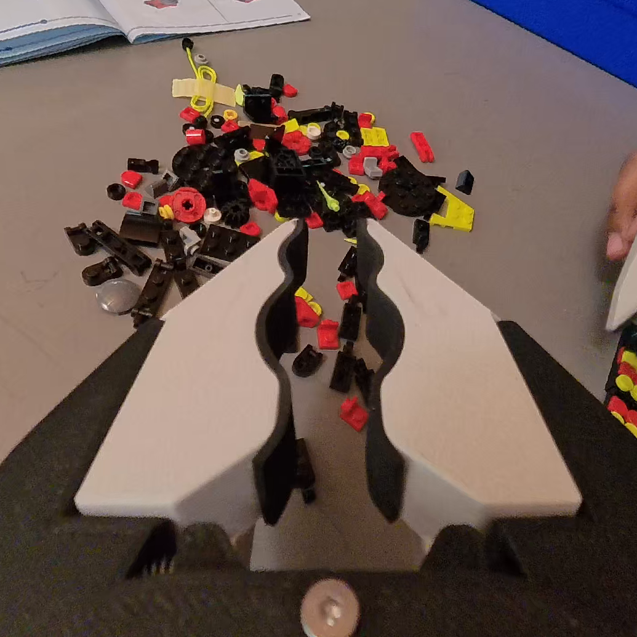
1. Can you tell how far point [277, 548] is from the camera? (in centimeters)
17.5 cm.
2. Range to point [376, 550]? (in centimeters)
18.2 cm.
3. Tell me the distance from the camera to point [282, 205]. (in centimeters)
24.1 cm.
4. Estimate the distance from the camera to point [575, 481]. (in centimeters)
6.8 cm.
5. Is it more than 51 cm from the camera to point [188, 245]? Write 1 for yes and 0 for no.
0
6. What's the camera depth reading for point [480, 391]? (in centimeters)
8.1 cm.
